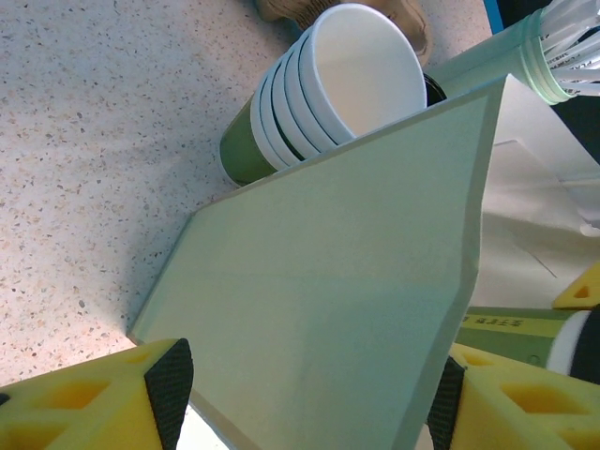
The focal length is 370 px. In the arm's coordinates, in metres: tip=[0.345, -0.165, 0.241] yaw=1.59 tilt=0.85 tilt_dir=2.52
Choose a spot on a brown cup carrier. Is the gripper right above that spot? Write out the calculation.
Brown cup carrier: at (405, 13)
Where the gripper would land: (169, 319)
Error right in the picture ≈ 0.203 m
Error up in the picture ≈ 0.285 m
Picture right, in the arm's axes = (cos(yaw), sin(yaw)) = (cos(1.59), sin(1.59)) = (-0.019, 1.000)
Picture up, in the arm's axes = (-sin(yaw), cos(yaw)) = (-1.000, -0.019)
Move = error right × picture right + error up × picture up = 0.203 × (-0.019, 1.000) + 0.285 × (-1.000, -0.019) = (-0.289, 0.198) m
Goal = tip + move = (0.345, -0.165) + (-0.289, 0.198) = (0.056, 0.033) m
Distance to move = √((-0.289)² + 0.198²) = 0.350 m
Lined up (within 0.02 m)? 0.350 ≥ 0.02, so no
